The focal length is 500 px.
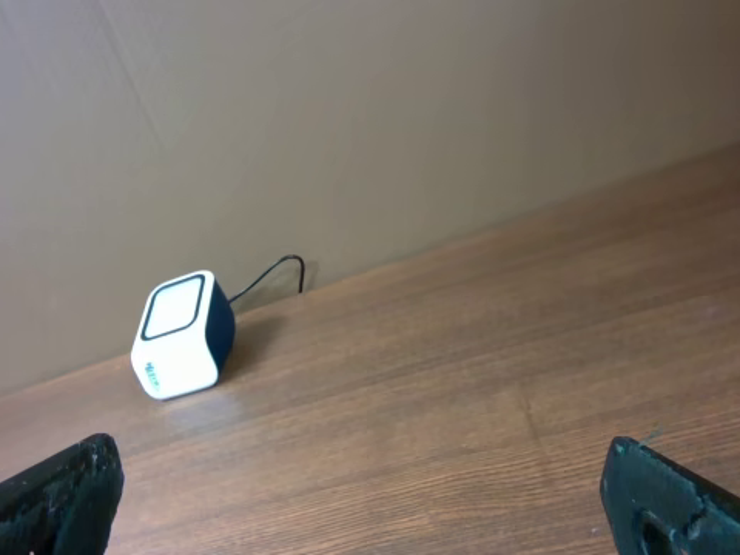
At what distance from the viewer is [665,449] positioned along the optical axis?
28.2 centimetres

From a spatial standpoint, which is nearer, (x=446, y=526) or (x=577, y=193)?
(x=446, y=526)

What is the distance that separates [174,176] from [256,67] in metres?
0.16

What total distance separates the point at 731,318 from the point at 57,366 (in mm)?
793

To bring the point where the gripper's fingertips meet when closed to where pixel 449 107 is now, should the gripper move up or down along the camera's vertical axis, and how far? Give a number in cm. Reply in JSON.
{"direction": "up", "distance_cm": 22.6}

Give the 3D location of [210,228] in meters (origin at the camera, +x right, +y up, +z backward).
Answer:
(-0.200, 0.061, -0.623)

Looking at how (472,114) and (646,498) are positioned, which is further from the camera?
(472,114)

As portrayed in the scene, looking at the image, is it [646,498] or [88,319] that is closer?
[646,498]

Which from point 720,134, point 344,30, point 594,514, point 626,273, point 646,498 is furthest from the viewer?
point 720,134

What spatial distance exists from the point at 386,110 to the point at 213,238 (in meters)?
0.27

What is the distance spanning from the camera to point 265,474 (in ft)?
1.24

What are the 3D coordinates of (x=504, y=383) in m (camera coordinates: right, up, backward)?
(0.100, -0.078, -0.372)

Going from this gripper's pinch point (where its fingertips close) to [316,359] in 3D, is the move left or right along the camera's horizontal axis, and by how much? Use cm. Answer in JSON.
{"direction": "left", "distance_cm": 5.1}

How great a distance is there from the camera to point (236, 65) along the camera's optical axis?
1.776 ft

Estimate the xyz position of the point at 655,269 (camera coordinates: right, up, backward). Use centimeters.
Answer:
(24.3, 0.7, -42.7)

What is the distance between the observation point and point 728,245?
0.42 meters

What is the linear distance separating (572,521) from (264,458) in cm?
23.0

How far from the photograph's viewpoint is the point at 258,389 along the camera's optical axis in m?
0.48

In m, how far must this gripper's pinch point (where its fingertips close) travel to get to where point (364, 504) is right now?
0.25

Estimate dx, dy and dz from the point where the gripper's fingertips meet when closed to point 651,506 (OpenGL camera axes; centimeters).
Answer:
(4.6, -0.2, 1.5)

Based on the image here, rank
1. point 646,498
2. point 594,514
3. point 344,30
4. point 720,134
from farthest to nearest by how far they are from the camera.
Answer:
point 720,134
point 344,30
point 594,514
point 646,498

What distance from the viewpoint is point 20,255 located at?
63.5cm

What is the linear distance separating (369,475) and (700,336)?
0.25 metres

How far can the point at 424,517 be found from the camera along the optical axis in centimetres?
29.8

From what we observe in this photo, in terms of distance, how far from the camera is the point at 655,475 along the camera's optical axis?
7.9cm

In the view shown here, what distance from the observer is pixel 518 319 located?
1.425 feet

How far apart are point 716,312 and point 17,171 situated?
72.5 cm
